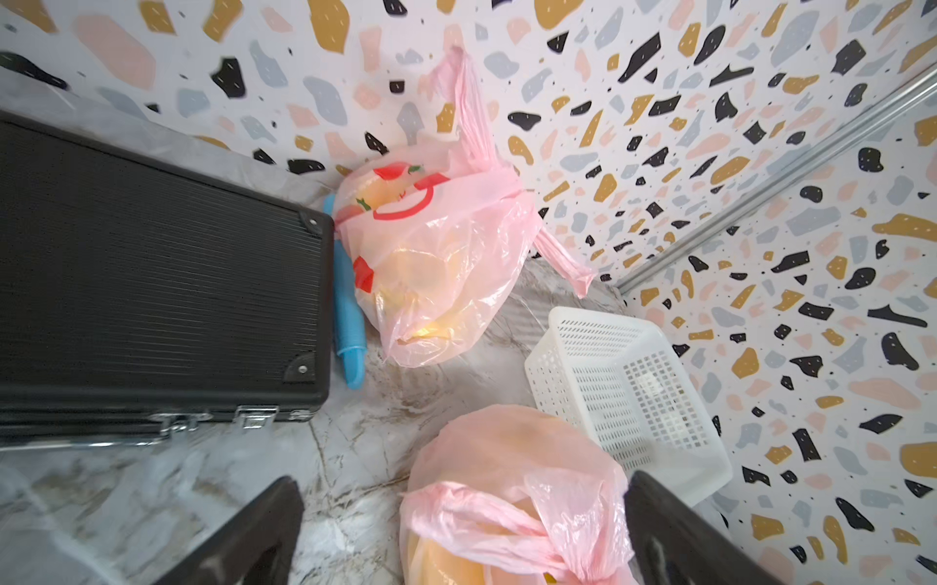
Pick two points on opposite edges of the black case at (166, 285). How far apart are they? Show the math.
Physical size ≈ 21.1 cm
Endpoints: (166, 165), (166, 434)
Size in pixels = 434 - 165 = 269 px
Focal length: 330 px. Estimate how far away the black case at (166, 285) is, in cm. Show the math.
Distance = focal length × physical size / size in pixels = 330 × 21.1 / 269 = 25.9 cm
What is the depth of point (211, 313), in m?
0.251
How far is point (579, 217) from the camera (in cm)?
66.1
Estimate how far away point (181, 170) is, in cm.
29.0
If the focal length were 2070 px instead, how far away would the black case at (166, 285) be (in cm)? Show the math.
Distance = focal length × physical size / size in pixels = 2070 × 21.1 / 269 = 162.4 cm
